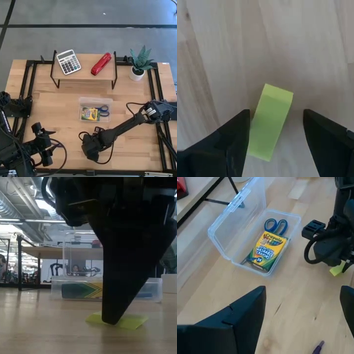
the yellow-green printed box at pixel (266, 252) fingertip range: 13.2 inches
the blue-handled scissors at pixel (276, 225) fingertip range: 16.9 inches
